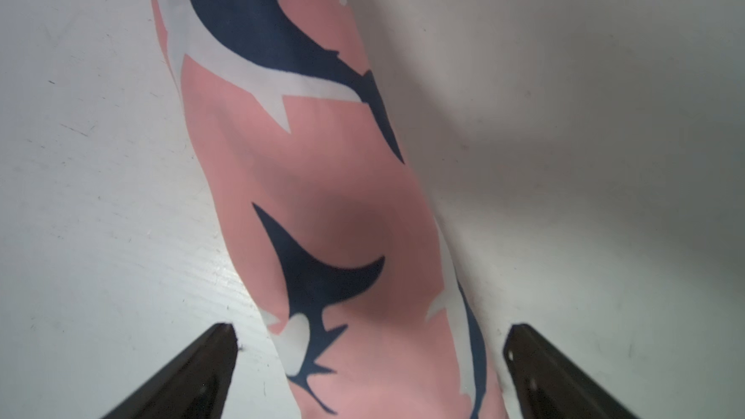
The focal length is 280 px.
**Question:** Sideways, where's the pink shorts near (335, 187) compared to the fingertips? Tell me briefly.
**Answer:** For the pink shorts near (335, 187): 14 mm to the left.

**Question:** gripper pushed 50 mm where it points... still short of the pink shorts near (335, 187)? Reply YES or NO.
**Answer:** NO.

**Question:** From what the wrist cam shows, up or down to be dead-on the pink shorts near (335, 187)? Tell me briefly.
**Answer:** The gripper should go up.

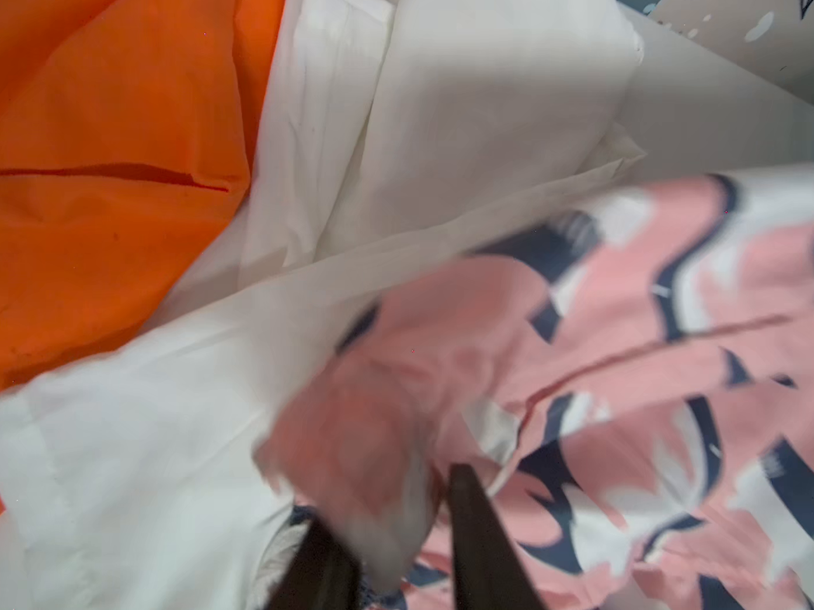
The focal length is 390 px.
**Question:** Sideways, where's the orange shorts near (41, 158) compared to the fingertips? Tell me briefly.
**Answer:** For the orange shorts near (41, 158): 161 mm to the left.

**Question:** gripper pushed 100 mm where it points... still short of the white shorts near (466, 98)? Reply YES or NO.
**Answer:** YES.

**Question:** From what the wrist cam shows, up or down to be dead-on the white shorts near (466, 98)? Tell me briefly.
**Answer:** The gripper should go up.

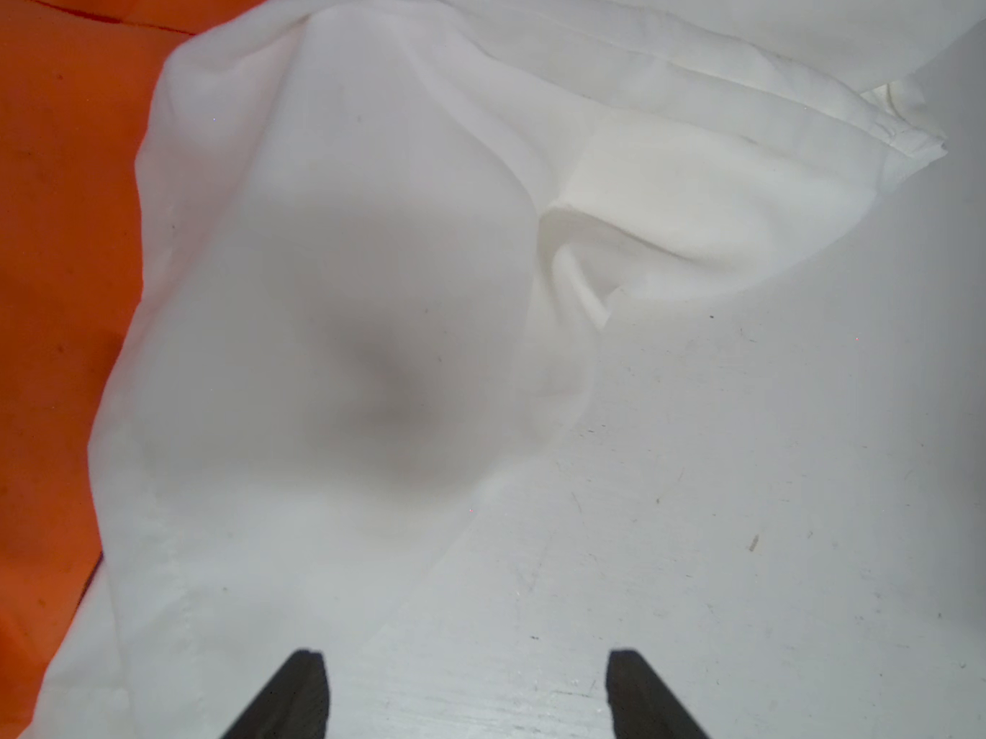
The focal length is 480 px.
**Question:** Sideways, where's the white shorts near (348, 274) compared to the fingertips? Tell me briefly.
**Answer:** For the white shorts near (348, 274): 39 mm to the left.

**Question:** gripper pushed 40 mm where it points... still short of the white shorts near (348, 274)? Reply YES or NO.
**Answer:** YES.

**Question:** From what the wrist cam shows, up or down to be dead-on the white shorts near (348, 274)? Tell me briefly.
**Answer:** The gripper should go up.

